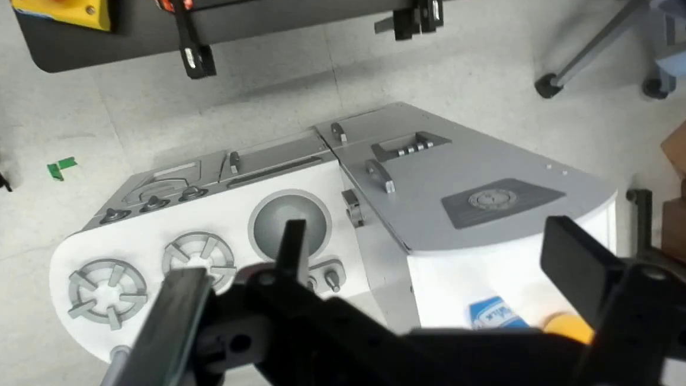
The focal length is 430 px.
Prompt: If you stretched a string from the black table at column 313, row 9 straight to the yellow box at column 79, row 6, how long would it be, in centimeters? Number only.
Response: 23.0

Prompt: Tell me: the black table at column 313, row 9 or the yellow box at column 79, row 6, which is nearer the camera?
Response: yellow box

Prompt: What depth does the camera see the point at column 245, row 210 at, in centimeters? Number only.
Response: 81.7

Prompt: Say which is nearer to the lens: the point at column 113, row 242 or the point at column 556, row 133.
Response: point at column 113, row 242

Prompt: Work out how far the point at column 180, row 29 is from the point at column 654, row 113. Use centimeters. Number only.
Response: 162.1

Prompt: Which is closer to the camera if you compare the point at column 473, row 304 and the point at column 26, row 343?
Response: point at column 473, row 304

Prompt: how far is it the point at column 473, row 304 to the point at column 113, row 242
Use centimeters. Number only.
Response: 63.5

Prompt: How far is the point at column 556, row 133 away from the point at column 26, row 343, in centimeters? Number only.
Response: 178.4

